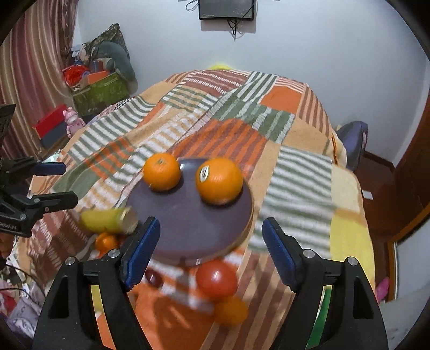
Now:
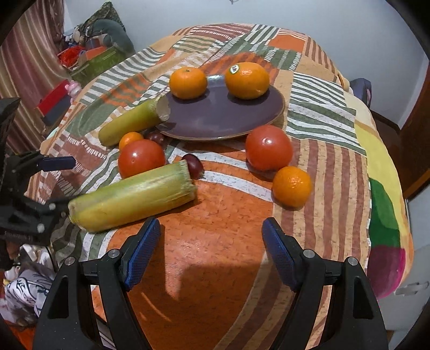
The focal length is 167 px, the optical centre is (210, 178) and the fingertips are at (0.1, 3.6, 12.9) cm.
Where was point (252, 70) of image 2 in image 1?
[224, 176]
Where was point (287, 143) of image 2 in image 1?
[235, 278]
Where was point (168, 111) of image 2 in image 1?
[135, 222]
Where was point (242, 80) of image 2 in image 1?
[210, 189]
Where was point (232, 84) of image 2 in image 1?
[202, 190]
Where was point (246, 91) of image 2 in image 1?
[216, 198]
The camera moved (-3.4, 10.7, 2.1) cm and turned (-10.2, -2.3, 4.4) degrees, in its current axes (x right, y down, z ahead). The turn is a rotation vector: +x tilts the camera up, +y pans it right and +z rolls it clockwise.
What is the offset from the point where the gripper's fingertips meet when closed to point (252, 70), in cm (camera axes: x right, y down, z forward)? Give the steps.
Same point in image 1: (224, 176)
Lens distortion: too large to triangulate
Depth by eye: about 19.0 cm
Right of the camera: about 5.9 cm
Down from the camera: about -14.8 cm
Offset = (right, down, depth) - fingertips = (5.9, -14.8, 19.0) - (0.1, 3.6, 12.9) = (5.8, -18.4, 6.1) cm
Is that point where the fingertips would close? no
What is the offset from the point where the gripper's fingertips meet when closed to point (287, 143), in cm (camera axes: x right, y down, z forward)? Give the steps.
Same point in image 1: (235, 278)
Lens distortion: too large to triangulate
Depth by eye: about 13.8 cm
Right of the camera: about 7.1 cm
Down from the camera: about -3.2 cm
Offset = (right, down, depth) - fingertips = (7.1, -3.2, 13.8) - (0.1, 3.6, 12.9) = (7.0, -6.8, 0.9) cm
Is that point where the fingertips would close? no
